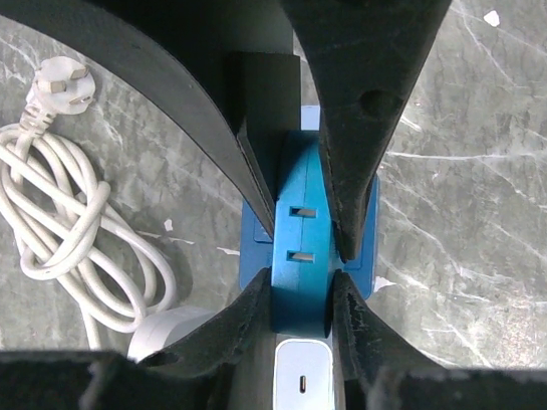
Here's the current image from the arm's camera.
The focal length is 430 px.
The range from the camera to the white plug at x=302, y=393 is twenty centimetres.
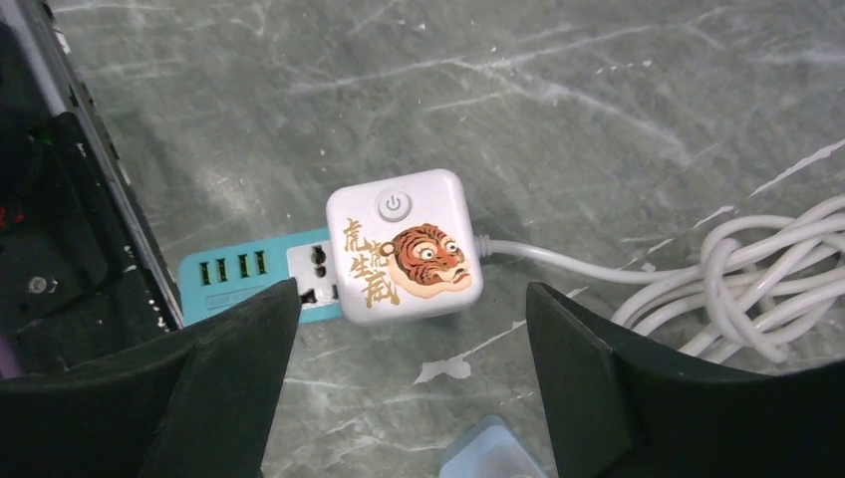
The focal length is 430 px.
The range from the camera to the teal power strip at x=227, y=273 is twenty-three centimetres.
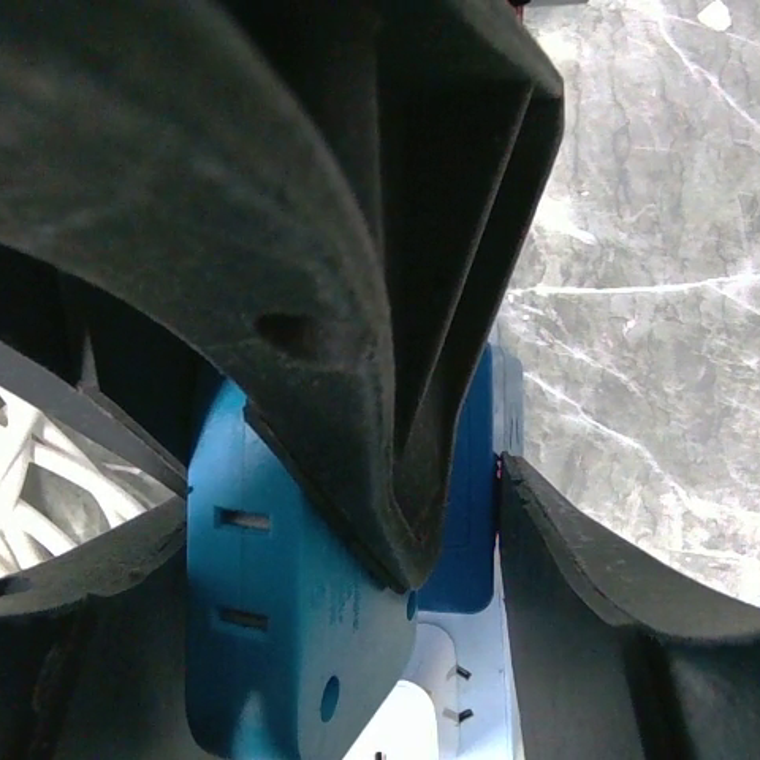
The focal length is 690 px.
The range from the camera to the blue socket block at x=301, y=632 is eight centimetres.
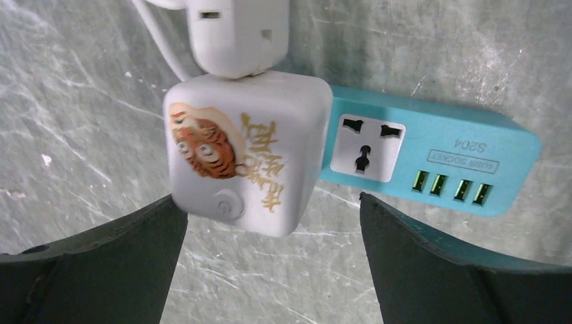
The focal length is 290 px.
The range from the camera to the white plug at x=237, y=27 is nine centimetres.
